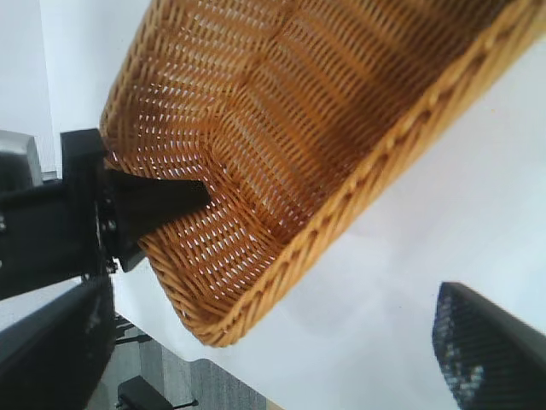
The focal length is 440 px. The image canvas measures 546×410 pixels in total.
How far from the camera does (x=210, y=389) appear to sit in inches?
74.51

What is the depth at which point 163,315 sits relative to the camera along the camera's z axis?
51.0cm

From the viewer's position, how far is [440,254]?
261mm

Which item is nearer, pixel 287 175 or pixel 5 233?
pixel 5 233

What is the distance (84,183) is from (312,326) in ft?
0.65

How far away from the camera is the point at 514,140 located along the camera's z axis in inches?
8.94

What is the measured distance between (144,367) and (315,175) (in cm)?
234.2

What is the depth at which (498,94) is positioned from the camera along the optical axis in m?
0.23

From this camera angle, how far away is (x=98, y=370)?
0.11 m

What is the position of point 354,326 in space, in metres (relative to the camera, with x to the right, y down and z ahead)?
(0.056, 0.093, 0.311)

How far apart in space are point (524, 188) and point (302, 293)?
6.92 inches

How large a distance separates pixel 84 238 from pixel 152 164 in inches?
3.51

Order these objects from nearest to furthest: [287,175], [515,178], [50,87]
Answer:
[515,178] → [287,175] → [50,87]

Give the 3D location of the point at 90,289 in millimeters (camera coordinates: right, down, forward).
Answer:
(-45, 23, 107)

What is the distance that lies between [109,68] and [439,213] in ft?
1.41

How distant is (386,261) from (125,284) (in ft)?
1.30

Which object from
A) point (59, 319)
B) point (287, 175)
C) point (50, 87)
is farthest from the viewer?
point (50, 87)

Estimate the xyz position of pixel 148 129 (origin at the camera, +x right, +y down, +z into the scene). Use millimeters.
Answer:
(-94, -49, 322)

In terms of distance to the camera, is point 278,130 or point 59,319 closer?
point 59,319

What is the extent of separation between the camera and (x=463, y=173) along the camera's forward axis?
9.70 inches

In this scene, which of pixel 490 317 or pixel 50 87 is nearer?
pixel 490 317

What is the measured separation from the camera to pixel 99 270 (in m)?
0.26

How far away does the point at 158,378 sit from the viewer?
7.346 feet
